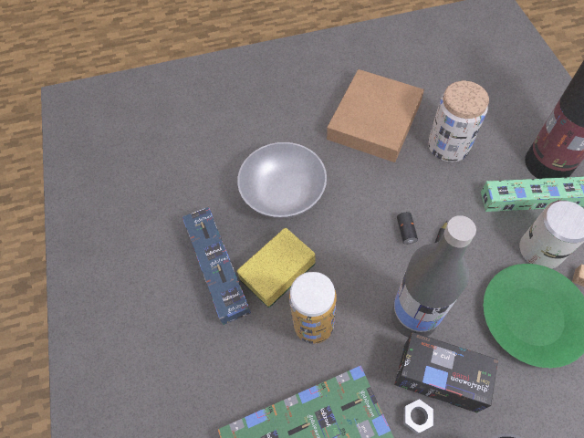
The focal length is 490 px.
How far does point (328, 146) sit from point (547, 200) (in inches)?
15.89

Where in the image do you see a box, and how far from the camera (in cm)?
(216, 266), 79.4 cm

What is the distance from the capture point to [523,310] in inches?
29.92

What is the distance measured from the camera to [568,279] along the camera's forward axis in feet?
2.506

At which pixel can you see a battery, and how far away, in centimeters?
[407,228], 81.7 centimeters

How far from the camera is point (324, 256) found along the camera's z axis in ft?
2.721

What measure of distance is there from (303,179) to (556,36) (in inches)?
69.53

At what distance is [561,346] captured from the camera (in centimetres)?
72.5

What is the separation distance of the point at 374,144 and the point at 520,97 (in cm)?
34.3

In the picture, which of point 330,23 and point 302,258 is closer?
point 302,258

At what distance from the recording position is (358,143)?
2.999 feet

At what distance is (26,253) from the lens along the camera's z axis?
1.689 metres

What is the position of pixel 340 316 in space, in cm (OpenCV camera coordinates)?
(7.8, 15.5, 77.8)

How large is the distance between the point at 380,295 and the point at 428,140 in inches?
12.86

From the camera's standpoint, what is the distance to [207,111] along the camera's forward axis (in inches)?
39.21

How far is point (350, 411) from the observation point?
68.6cm

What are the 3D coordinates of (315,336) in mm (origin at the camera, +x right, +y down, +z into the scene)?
(35, 172, 717)

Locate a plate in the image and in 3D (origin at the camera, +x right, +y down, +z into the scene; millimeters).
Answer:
[537,316], at (390, 154, 754)

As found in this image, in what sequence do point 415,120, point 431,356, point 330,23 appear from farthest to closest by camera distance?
point 330,23 > point 415,120 > point 431,356

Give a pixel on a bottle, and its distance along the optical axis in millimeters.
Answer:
[433, 280], 577 millimeters
